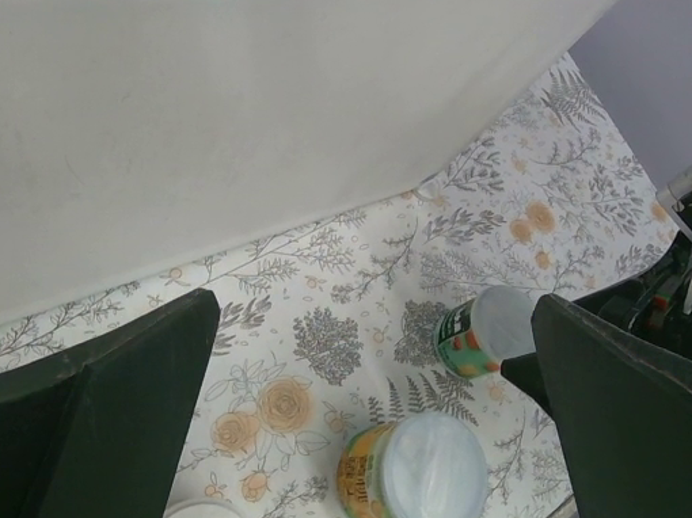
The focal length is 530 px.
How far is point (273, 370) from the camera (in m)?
0.40
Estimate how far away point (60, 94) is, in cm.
17.7
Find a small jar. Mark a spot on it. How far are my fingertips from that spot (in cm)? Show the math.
Where the fingertips would meet: at (368, 302), depth ≈ 14.9 cm
Small jar: at (413, 473), depth ≈ 32.1 cm
Forward = object depth - fingertip depth = 32.1 - 14.9 = 17.2 cm
Right of the fingertips ≈ 2.3 cm
Down from the fingertips ≈ 12.6 cm
Straight-line distance = √(forward² + right² + down²) = √(17.2² + 2.3² + 12.6²) = 21.4 cm
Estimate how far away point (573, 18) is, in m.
0.33
